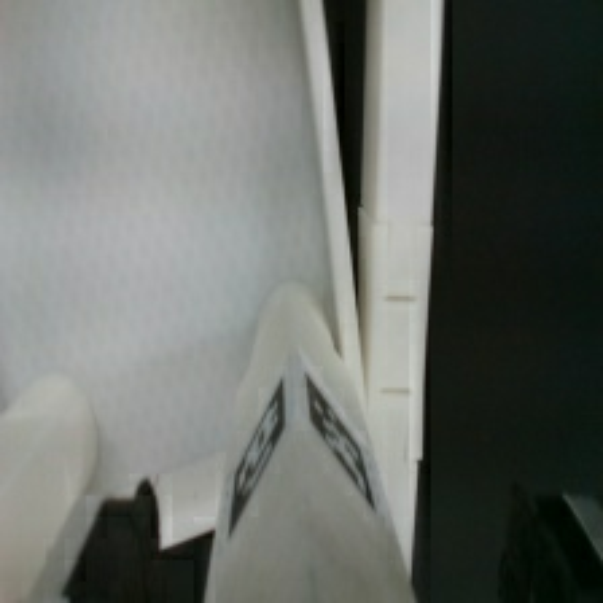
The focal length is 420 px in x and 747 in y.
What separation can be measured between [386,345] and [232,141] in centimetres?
7.5

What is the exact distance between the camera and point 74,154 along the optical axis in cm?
16.7

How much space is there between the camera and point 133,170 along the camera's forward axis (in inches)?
6.67

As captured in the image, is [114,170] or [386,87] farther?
[114,170]

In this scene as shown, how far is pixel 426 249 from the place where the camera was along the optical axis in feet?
0.500

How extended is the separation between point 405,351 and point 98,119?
12.8cm

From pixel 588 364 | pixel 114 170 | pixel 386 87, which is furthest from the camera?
pixel 588 364

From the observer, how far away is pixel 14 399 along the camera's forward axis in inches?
7.05

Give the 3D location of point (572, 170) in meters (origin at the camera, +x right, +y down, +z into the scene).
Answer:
(0.113, -0.030, 0.182)

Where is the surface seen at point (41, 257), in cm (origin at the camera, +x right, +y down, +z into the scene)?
(-10.6, -0.9, 17.2)

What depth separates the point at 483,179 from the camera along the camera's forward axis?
0.591 feet

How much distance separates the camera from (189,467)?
0.185m

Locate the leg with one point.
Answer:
(310, 445)

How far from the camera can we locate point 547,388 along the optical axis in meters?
0.194

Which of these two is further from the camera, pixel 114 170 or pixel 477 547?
pixel 477 547

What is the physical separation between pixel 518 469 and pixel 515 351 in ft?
0.107

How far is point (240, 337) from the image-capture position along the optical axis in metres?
0.181
